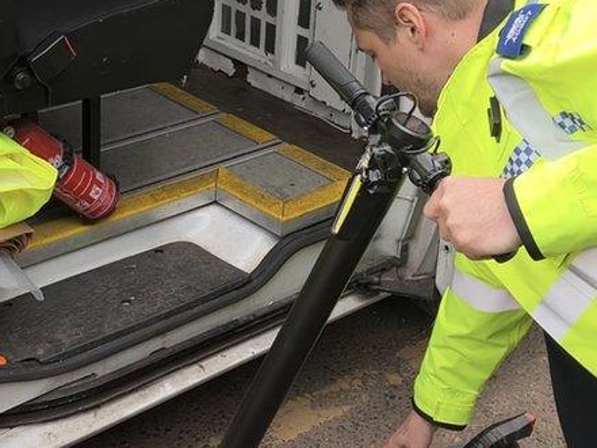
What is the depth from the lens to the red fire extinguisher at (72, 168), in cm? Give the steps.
Opposite edges: (2, 127), (113, 211)
Real size across the line of sight ≈ 34.2 cm
Apparent size = sqrt((113 - 2)^2 + (211 - 127)^2) = 139 px
Focal length ≈ 1110 px
Depth = focal length * real size / apparent size = 1110 * 34.2 / 139 = 273.1 cm
